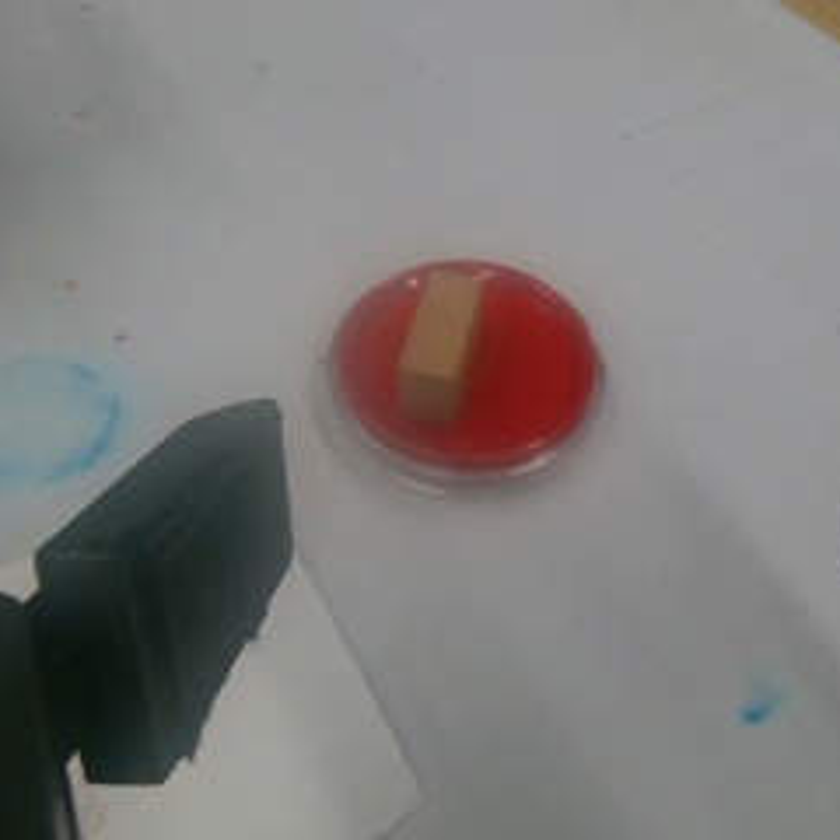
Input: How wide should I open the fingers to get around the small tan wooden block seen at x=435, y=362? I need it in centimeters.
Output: 1.7 cm
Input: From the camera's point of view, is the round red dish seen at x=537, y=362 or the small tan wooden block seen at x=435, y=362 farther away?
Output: The round red dish
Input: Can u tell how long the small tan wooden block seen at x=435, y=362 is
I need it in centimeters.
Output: 3.9 cm
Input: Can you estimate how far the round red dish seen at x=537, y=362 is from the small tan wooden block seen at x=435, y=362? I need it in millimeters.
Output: 43 mm
